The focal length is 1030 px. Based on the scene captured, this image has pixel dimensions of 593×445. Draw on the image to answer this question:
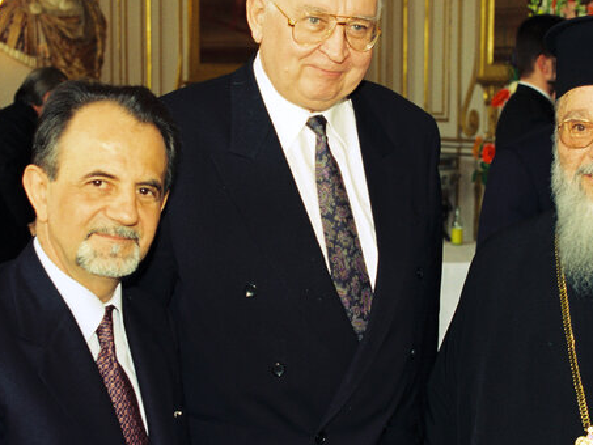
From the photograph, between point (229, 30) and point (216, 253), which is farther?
point (229, 30)

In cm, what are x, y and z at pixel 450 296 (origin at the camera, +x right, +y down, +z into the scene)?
(74, 35, 494)

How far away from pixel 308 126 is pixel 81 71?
6.40 metres

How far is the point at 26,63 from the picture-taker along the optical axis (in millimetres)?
8546

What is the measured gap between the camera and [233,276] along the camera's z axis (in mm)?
2281

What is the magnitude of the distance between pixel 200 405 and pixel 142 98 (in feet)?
2.30

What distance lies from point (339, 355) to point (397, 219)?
36 centimetres

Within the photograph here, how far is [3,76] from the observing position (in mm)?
8740

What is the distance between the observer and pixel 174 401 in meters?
2.10

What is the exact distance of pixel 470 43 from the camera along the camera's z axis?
10.5 metres

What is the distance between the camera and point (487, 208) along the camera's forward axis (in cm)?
342

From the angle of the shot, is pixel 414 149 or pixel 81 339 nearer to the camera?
pixel 81 339

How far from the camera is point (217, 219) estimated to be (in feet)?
7.61

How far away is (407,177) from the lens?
2514 mm

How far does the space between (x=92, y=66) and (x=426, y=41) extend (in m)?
3.79

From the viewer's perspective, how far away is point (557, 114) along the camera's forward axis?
7.87 feet

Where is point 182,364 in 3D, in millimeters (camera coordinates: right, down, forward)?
(-254, 317, 2316)

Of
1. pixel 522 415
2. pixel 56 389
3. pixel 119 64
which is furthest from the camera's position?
pixel 119 64

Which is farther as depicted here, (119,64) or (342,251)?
(119,64)

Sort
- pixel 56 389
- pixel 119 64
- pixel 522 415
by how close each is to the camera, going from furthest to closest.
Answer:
1. pixel 119 64
2. pixel 522 415
3. pixel 56 389

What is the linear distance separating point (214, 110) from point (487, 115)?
26.9 feet

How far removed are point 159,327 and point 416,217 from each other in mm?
689

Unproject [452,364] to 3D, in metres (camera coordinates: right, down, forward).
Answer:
(0.37, 0.33, 2.43)
